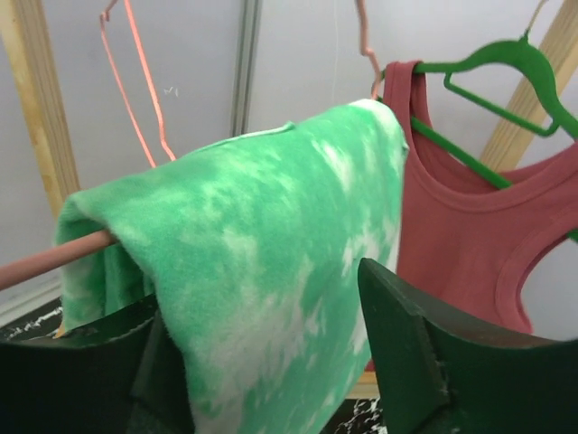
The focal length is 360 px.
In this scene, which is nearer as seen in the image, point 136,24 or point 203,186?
point 203,186

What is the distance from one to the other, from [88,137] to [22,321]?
0.308 meters

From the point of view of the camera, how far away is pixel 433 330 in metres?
0.075

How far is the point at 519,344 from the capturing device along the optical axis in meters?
0.060

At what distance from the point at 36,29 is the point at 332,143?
1.070 feet

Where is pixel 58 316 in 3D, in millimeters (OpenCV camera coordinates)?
(-375, 154, 560)

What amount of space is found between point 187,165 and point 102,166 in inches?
24.09

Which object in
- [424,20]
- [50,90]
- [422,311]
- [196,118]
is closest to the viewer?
[422,311]

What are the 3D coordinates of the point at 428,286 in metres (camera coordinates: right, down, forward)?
(0.182, 0.087, 0.472)

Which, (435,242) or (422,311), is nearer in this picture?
(422,311)

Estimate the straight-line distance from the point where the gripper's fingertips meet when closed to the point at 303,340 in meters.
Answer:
0.030

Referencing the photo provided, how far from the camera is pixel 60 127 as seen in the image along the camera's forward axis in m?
0.379

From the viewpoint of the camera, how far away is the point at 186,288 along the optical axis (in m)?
0.089

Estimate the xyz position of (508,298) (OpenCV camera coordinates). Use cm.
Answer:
(23.8, 8.6, 38.8)

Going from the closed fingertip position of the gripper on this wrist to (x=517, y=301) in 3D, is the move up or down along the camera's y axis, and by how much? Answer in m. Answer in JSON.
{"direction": "down", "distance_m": 0.070}

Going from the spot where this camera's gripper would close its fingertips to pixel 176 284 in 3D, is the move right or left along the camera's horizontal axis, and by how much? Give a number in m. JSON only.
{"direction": "left", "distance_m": 0.027}

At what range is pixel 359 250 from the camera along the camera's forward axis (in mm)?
182

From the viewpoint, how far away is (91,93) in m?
0.556

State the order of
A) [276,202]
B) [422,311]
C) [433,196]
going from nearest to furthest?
[422,311], [276,202], [433,196]

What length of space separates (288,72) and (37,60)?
492 millimetres

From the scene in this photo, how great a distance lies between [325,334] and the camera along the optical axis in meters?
0.161

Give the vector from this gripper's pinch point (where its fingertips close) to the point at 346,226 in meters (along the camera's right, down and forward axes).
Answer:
(0.027, -0.017, 0.015)

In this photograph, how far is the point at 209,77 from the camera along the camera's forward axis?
72.6 cm

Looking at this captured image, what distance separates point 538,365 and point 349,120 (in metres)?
0.165

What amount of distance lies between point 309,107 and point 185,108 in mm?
254

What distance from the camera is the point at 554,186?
0.327 metres

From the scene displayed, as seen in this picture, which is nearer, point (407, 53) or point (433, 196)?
point (433, 196)
